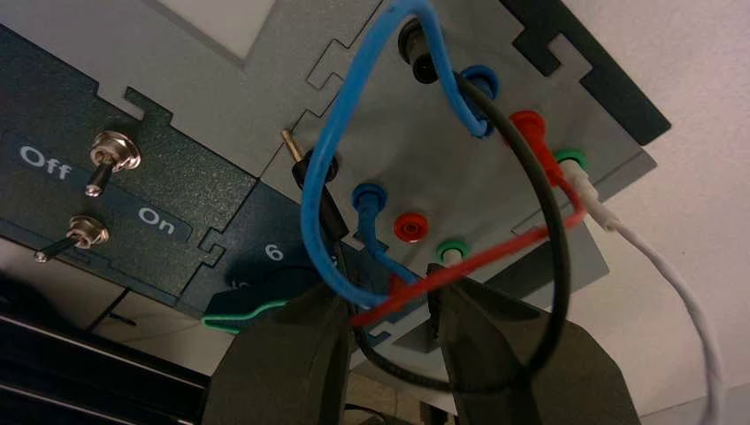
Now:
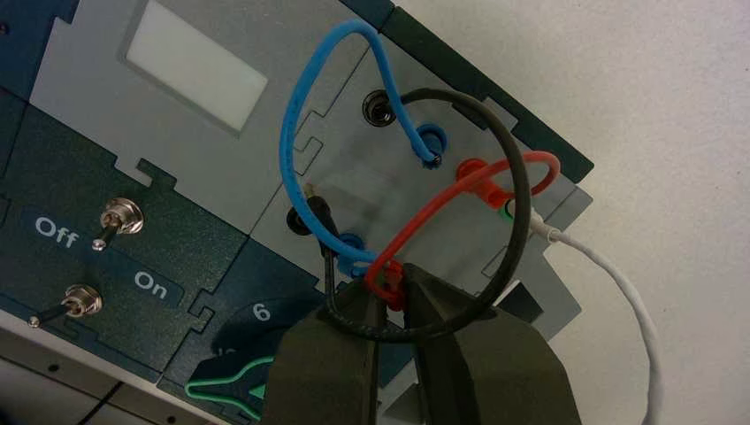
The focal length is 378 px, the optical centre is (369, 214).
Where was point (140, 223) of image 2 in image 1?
[136, 159]
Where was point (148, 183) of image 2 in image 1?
[139, 116]
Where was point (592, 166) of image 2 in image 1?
[666, 125]
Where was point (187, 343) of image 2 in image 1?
[200, 275]
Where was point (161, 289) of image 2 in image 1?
[168, 225]
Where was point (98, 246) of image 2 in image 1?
[93, 192]
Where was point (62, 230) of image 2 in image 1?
[52, 161]
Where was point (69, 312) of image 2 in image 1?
[77, 244]
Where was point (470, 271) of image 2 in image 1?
[499, 230]
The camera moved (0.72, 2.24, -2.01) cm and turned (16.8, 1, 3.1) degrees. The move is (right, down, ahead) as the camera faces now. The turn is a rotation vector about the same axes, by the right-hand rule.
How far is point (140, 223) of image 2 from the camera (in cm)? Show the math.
Same point in image 1: (136, 159)
Lens distortion: small
Without the rotation = (136, 159) rotated by (-16.8, -1, -3.1) degrees = (126, 284)
Disparity in y = 284 − 223 = 61 px
Pixels from centre = 284 − 214 = 70 px
Depth = (focal length × move down − pixels from centre × move ahead) / disparity = (378 × 2.24 − 70 × (-2.01)) / 61 = (846.72 − (-140.7)) / 61 = 987.42 / 61 = 16.2 cm
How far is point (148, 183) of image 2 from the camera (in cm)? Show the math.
Same point in image 1: (139, 116)
Lens distortion: small
Without the rotation = (139, 116) rotated by (-16.8, -1, -3.1) degrees = (134, 241)
Disparity in y = 241 − 183 = 58 px
Pixels from centre = 241 − 214 = 27 px
Depth = (focal length × move down − pixels from centre × move ahead) / disparity = (378 × 2.24 − 27 × (-2.01)) / 58 = (846.72 − (-54.27)) / 58 = 900.99 / 58 = 15.5 cm
